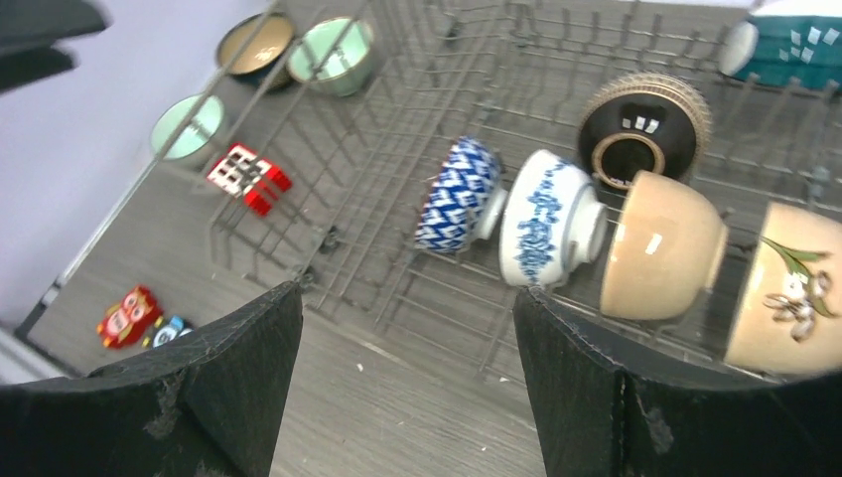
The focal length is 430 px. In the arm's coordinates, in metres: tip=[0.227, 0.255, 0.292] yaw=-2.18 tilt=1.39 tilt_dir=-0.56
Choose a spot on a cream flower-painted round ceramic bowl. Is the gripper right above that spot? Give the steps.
Cream flower-painted round ceramic bowl: at (795, 288)
Spot straight below the gripper: (491, 410)
Offset right in the picture ≈ 0.193 m
Offset up in the picture ≈ 0.040 m
Picture right, in the arm's axes = (cos(yaw), sin(yaw)) = (cos(-2.18), sin(-2.18)) = (-0.572, -0.820)
Picture up, in the arm's axes = (-sin(yaw), cos(yaw)) = (0.820, -0.572)
Move = offset right · picture right + offset up · picture up = 0.193 · (-0.572, -0.820) + 0.040 · (0.820, -0.572) = (-0.078, -0.181) m
New position = tip + move = (0.227, 0.255) + (-0.078, -0.181) = (0.149, 0.074) m
Length of the move = √((-0.078)² + (-0.181)²) = 0.197 m
Lined up (within 0.02 m)? 0.197 ≥ 0.02, so no
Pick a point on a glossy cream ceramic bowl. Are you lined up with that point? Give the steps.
Glossy cream ceramic bowl: at (662, 245)
Spot straight below the gripper: (491, 410)
Offset right in the picture ≈ 0.132 m
Offset up in the picture ≈ 0.077 m
Picture right, in the arm's axes = (cos(yaw), sin(yaw)) = (cos(-2.18), sin(-2.18)) = (-0.572, -0.820)
Picture up, in the arm's axes = (-sin(yaw), cos(yaw)) = (0.820, -0.572)
Move = offset right · picture right + offset up · picture up = 0.132 · (-0.572, -0.820) + 0.077 · (0.820, -0.572) = (-0.012, -0.152) m
New position = tip + move = (0.227, 0.255) + (-0.012, -0.152) = (0.215, 0.103) m
Length of the move = √((-0.012)² + (-0.152)²) = 0.152 m
Lined up (within 0.02 m)? 0.152 ≥ 0.02, so no
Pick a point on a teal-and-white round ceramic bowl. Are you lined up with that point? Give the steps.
Teal-and-white round ceramic bowl: at (795, 49)
Spot straight below the gripper: (491, 410)
Offset right in the picture ≈ 0.272 m
Offset up in the picture ≈ 0.238 m
Picture right, in the arm's axes = (cos(yaw), sin(yaw)) = (cos(-2.18), sin(-2.18)) = (-0.572, -0.820)
Picture up, in the arm's axes = (-sin(yaw), cos(yaw)) = (0.820, -0.572)
Move = offset right · picture right + offset up · picture up = 0.272 · (-0.572, -0.820) + 0.238 · (0.820, -0.572) = (0.040, -0.359) m
New position = tip + move = (0.227, 0.255) + (0.040, -0.359) = (0.267, -0.104) m
Length of the move = √(0.040² + (-0.359)²) = 0.361 m
Lined up (within 0.02 m)? 0.361 ≥ 0.02, so no
